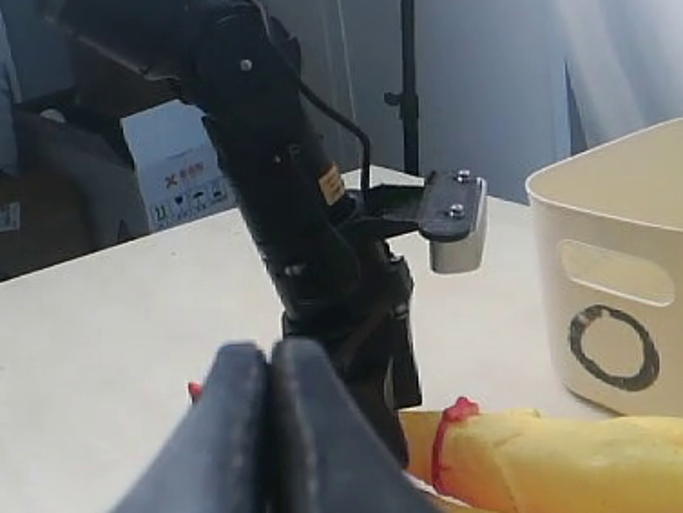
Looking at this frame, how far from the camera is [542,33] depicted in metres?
1.338

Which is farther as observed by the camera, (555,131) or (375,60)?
(375,60)

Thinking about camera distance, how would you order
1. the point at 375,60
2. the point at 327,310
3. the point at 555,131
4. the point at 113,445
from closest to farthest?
the point at 327,310, the point at 113,445, the point at 555,131, the point at 375,60

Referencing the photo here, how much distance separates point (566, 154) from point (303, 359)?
4.361 ft

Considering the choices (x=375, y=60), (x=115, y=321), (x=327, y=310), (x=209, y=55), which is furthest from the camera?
(x=375, y=60)

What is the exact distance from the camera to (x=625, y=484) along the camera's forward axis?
43.5 centimetres

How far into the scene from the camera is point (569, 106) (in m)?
1.327

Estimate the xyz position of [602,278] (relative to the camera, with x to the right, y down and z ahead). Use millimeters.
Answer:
(160, 12, 572)

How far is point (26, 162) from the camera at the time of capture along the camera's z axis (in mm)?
2054

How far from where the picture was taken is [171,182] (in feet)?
5.905

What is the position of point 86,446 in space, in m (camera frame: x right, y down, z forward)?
(-0.180, 0.133, 0.633)

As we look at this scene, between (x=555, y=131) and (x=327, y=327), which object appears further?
(x=555, y=131)

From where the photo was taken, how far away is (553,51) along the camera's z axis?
1.332 m

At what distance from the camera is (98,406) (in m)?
0.682

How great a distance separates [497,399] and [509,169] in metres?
0.913

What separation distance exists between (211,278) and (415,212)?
478 mm

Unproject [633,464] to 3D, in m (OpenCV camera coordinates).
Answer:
(0.133, 0.094, 0.437)

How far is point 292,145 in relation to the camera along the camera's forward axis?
0.427 m

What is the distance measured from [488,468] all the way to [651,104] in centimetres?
77.4

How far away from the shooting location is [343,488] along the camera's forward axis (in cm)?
8.3

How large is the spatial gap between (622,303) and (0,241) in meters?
1.551

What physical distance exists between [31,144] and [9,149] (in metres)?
0.056

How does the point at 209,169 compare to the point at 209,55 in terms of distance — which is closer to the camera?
the point at 209,55
